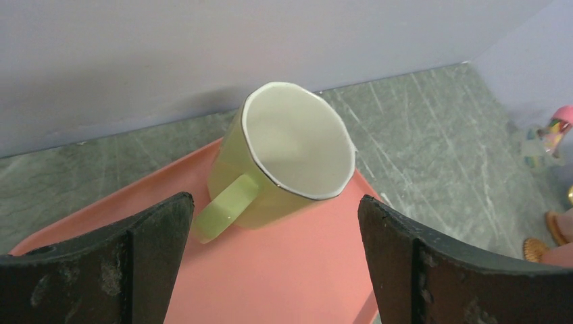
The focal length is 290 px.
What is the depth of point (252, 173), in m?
0.167
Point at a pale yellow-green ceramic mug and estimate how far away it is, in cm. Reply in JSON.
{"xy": [283, 165], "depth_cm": 24.8}
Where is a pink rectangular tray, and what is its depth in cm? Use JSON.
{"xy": [279, 273], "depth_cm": 25.4}
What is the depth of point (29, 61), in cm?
16.1
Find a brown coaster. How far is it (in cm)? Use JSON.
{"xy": [536, 248], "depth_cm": 49.3}
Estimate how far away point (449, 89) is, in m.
0.625
